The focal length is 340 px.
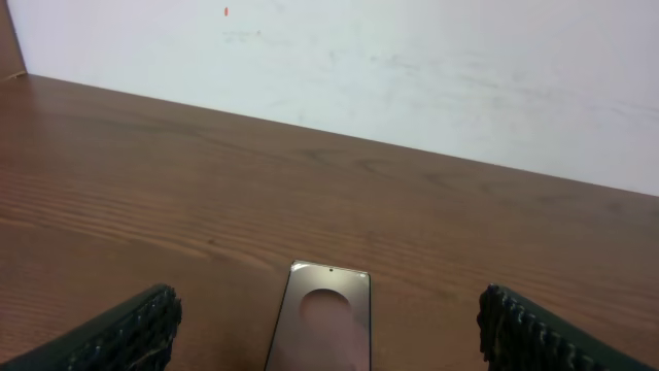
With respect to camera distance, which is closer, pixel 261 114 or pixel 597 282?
pixel 597 282

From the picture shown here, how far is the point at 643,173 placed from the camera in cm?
64.0

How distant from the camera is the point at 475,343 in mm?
288

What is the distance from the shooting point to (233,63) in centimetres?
55.7

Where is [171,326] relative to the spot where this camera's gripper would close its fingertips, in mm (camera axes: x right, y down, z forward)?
(-47, 8, 3)

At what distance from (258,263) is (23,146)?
33.9 cm

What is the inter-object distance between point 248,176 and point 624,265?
0.506 m

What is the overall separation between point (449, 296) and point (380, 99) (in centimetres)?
36.1

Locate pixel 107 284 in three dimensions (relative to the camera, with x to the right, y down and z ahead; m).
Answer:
(-0.183, 0.081, 0.269)

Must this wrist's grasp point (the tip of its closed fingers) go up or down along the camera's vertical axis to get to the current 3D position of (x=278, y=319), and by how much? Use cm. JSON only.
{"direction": "down", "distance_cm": 7.6}

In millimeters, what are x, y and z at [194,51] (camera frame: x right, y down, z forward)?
(-228, -222, 549)

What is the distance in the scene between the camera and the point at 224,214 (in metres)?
0.368

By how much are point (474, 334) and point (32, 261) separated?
38.2cm

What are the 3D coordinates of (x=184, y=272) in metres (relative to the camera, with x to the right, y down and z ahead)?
(-0.130, 0.077, 0.295)

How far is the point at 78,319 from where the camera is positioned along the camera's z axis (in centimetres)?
24.1

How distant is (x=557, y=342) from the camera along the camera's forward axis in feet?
0.226

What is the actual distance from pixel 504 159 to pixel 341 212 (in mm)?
393

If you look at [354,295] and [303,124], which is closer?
[354,295]

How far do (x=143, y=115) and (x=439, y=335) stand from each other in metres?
0.521

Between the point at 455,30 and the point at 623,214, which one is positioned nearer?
the point at 455,30

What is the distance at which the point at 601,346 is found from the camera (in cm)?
6.3

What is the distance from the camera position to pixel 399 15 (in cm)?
51.2

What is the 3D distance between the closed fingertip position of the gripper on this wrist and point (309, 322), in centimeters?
19.3

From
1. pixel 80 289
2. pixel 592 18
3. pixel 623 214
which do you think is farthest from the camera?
pixel 623 214

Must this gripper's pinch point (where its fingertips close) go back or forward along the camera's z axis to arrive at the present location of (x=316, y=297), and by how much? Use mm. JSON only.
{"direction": "forward", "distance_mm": 193}

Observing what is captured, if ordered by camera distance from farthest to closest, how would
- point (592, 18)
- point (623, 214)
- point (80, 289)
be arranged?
point (623, 214)
point (592, 18)
point (80, 289)

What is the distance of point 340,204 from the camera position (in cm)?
42.7
